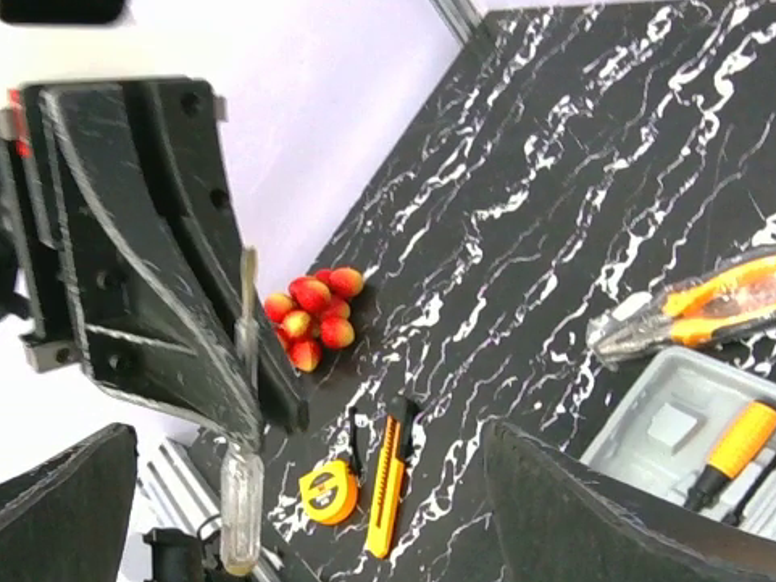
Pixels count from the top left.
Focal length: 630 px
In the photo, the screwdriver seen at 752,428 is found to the right of the gripper.
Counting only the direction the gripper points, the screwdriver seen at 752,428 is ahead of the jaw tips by 15 cm.
